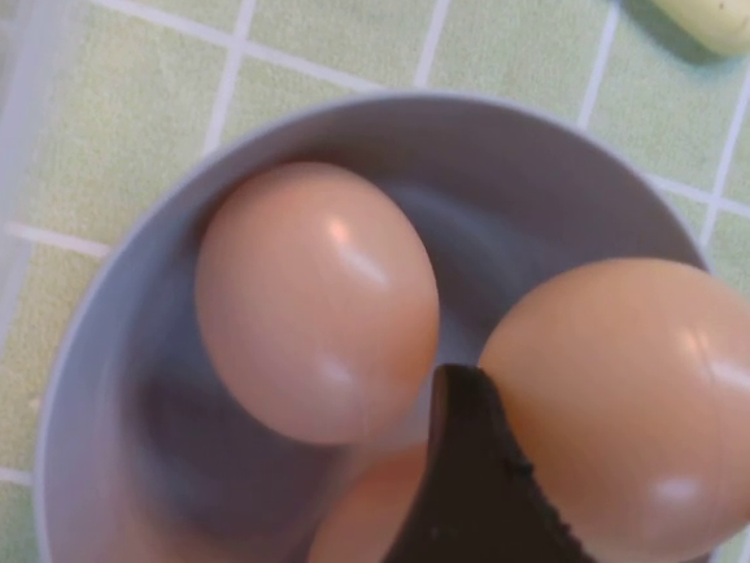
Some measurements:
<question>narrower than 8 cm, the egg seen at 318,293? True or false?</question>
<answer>True.</answer>
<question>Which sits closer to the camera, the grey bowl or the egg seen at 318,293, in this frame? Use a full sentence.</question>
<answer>Checking the grey bowl against the egg seen at 318,293, the one with less depth is the egg.</answer>
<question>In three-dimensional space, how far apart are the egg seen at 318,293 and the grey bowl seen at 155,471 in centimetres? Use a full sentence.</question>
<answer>distance from the egg seen at 318,293 to the grey bowl seen at 155,471 is roughly 6.0 cm</answer>
